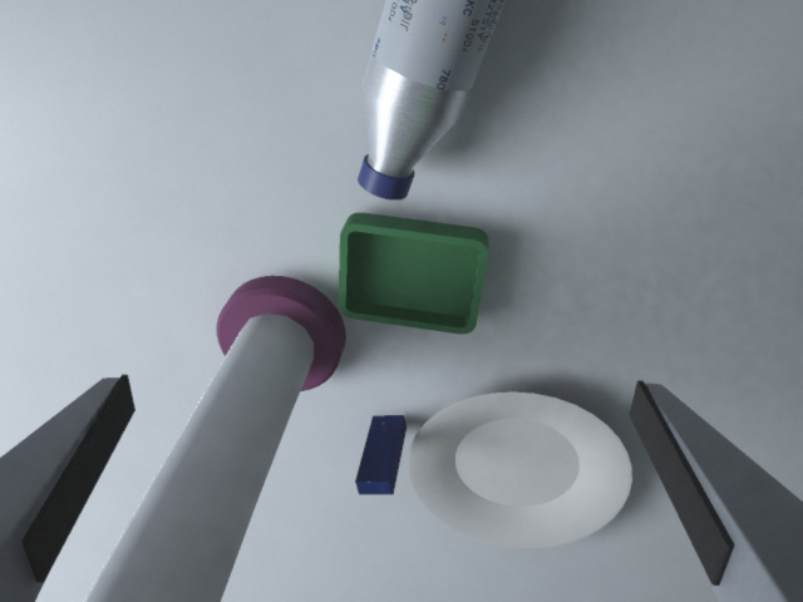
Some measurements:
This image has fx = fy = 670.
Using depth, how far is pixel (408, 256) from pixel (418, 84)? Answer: 5.3 inches
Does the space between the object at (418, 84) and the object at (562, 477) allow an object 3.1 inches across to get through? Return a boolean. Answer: true
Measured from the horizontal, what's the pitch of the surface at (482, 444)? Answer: 0°
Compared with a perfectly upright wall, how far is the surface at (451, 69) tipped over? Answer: 59°
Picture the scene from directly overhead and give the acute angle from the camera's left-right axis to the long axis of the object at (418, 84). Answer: 72°
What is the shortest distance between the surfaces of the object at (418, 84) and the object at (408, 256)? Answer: 1.1 inches
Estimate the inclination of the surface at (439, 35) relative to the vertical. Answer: 82°
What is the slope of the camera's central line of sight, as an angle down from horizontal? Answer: 56°
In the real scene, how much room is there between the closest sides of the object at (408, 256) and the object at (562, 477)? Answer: 2.1 inches
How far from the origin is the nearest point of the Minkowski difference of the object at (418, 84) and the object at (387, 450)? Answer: 7.6 inches
